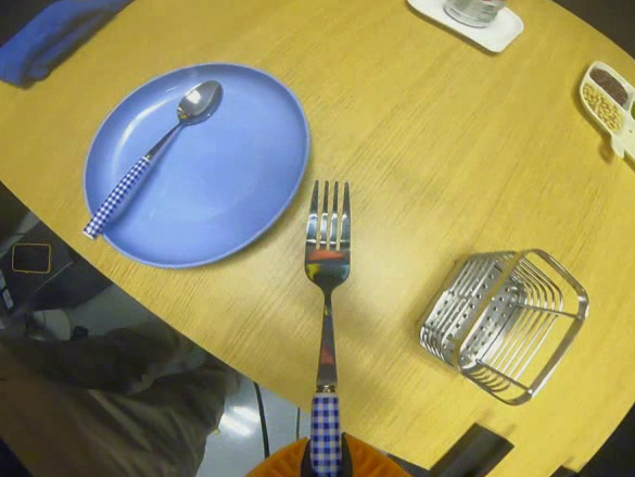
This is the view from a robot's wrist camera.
the spoon at column 128, row 185 depth:
0.27 m
viewer distance to the blue plate at column 236, row 188:
0.30 m
sensor-to-pixel column 571, row 429 distance:
0.27 m
straight-line distance the blue plate at column 236, row 188 to pixel column 317, row 291:
0.12 m
the fork at column 326, row 253 range from camera:
0.18 m
camera range to pixel column 493, row 95:
0.32 m
pixel column 493, row 95–the fork at column 326, row 253 distance:
0.30 m
